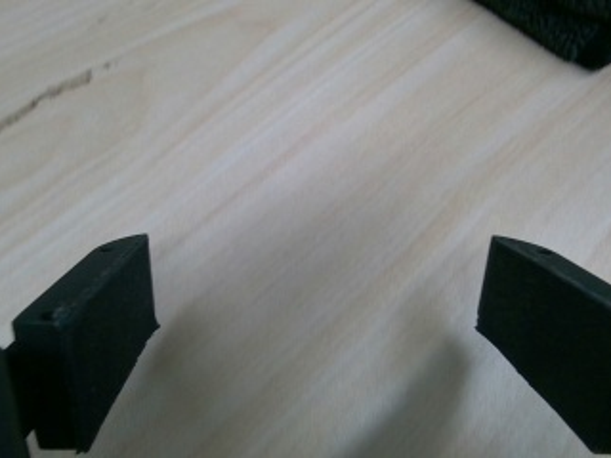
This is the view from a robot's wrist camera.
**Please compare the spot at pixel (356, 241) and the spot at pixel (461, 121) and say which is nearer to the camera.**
spot at pixel (356, 241)

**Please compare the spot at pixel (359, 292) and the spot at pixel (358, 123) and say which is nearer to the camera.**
spot at pixel (359, 292)

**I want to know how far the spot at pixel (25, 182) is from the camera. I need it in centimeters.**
12.4

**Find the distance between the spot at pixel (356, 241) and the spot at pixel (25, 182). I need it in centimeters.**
10.4

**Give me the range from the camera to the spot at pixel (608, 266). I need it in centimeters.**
12.4

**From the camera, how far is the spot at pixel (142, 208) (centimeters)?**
12.3

